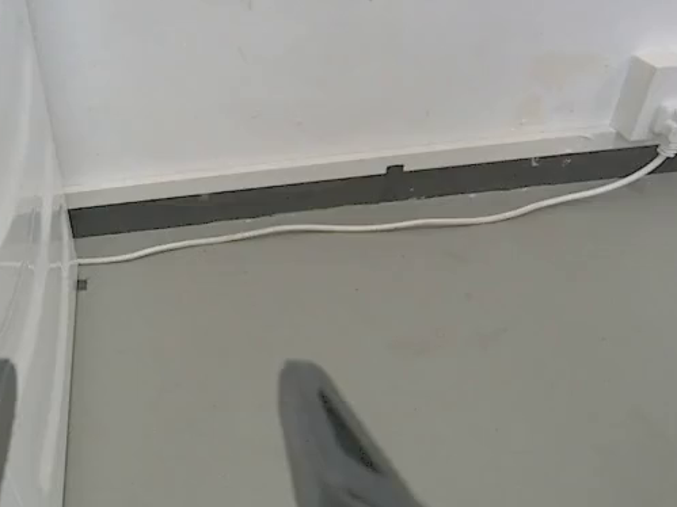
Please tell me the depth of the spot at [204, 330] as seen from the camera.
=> It's about 688mm away.
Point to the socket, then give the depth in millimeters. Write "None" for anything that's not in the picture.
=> [676, 84], 877mm
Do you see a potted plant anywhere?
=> no
